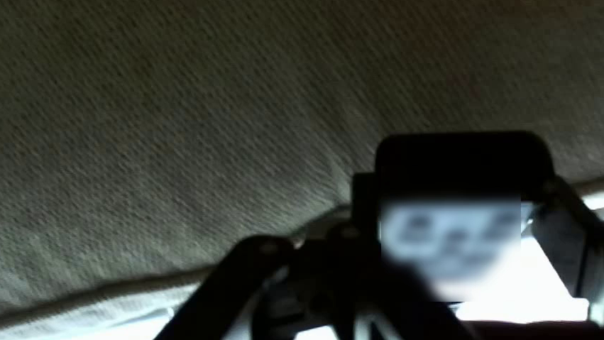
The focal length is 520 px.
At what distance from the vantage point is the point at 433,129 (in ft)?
0.673

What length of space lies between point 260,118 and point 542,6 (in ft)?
0.382

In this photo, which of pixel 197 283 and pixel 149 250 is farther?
pixel 197 283

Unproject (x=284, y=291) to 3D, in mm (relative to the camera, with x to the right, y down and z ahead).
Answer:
(-3, 26, 115)

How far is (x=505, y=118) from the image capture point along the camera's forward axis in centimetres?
20.0

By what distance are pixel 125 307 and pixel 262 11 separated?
18.4 cm

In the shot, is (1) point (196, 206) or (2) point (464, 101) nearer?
(2) point (464, 101)

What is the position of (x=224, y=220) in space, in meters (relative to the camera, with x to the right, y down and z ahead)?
(-0.034, 0.023, 0.240)

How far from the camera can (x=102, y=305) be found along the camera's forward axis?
0.288 m

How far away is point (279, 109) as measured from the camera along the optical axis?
0.687ft

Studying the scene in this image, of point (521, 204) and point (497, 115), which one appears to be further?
point (497, 115)

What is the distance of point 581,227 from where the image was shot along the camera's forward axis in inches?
4.95

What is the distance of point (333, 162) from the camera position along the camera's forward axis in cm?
21.8

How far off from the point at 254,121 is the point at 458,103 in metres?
0.082

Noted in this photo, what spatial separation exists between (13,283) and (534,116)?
0.251 meters

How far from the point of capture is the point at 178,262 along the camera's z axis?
0.261 m

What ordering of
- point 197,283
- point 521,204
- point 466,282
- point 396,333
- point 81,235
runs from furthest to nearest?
point 197,283
point 81,235
point 466,282
point 521,204
point 396,333

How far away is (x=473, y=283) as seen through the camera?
0.571ft

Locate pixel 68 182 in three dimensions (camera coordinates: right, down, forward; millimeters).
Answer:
(-97, 5, 231)

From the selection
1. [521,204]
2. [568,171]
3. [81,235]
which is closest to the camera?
[521,204]

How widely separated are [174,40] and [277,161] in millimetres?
63

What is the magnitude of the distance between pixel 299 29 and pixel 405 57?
0.042 metres

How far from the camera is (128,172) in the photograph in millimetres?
227
